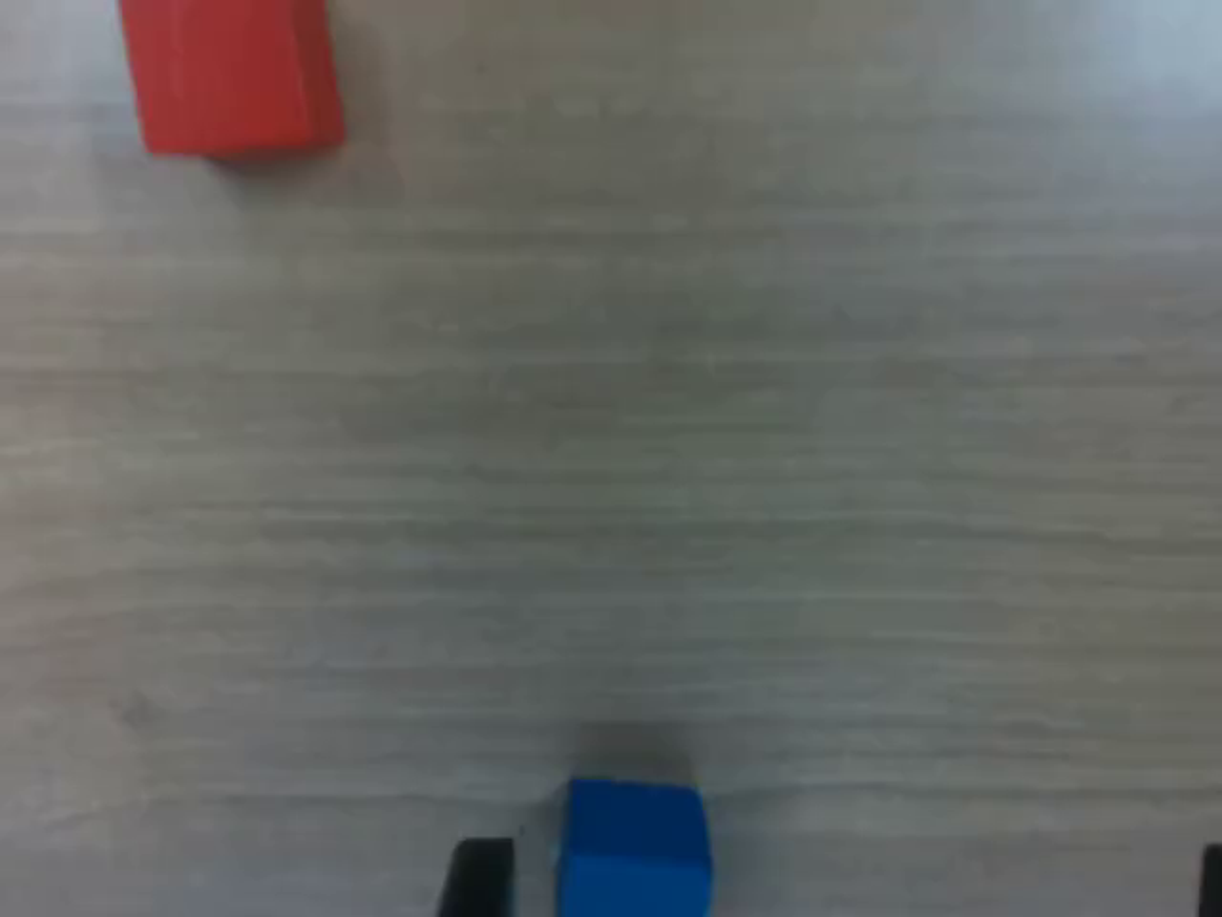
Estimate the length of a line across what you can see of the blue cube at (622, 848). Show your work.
Real size ≈ 2.5 cm
Edges: (564, 848), (709, 848)
Size in pixels = 709 − 564 = 145 px
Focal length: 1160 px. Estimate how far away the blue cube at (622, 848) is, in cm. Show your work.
Depth = focal length × real size ÷ size in pixels = 1160 × 2.5 ÷ 145 = 20.0 cm
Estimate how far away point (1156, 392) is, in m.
0.212
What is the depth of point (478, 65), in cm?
19.7
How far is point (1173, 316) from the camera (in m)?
0.209
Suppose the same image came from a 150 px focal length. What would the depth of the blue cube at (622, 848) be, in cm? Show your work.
Depth = focal length × real size ÷ size in pixels = 150 × 2.5 ÷ 145 = 2.6 cm
